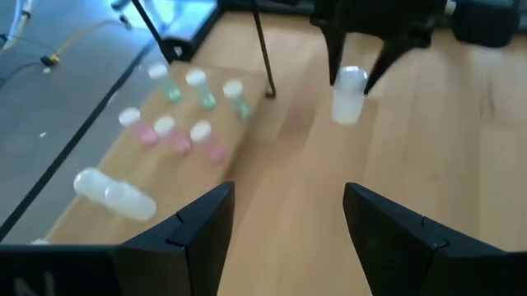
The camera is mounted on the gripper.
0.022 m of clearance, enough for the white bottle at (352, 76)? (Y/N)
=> N.
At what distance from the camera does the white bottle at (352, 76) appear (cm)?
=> About 27.0 cm.
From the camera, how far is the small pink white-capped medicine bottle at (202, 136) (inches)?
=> About 12.5 in.
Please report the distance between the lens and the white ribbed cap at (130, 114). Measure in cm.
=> About 36.0 cm.
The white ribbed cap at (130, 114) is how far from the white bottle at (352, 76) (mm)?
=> About 287 mm.
